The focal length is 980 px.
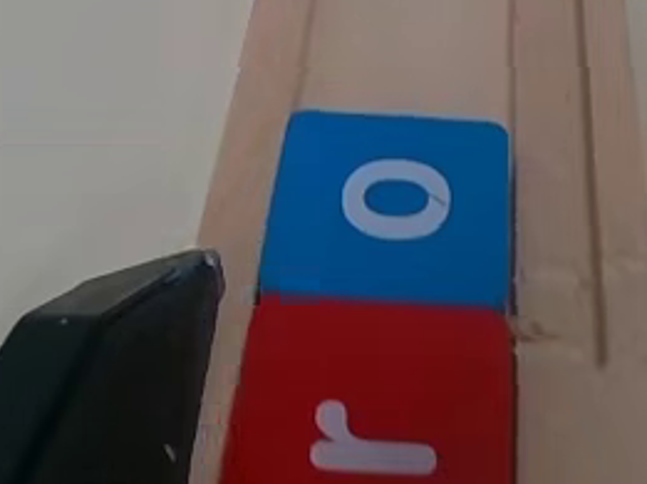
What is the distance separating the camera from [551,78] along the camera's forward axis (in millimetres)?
159

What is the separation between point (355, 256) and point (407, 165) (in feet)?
0.06

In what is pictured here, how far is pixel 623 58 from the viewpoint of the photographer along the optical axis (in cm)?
15.9

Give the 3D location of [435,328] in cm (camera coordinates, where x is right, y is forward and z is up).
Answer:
(1.4, 12.3, -1.1)

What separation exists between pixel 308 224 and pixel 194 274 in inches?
1.54

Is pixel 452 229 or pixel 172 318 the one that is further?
pixel 452 229

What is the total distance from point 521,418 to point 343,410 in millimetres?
22

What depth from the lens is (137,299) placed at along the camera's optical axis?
0.276 feet

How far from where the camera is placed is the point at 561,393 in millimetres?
122

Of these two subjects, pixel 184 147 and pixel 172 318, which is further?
pixel 184 147

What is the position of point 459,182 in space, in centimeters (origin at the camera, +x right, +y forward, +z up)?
(1.9, 13.7, 0.8)

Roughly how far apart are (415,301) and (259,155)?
0.04 m

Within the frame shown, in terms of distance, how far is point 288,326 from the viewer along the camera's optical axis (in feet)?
0.41

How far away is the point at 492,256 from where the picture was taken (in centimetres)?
12.9

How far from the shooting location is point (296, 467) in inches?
4.46

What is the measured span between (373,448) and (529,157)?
56 millimetres

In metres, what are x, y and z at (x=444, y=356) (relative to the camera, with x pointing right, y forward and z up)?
(0.015, 0.121, -0.014)

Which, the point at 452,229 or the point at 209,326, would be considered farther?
the point at 452,229

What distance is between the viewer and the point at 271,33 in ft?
0.56

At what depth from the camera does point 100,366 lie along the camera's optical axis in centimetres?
7.6
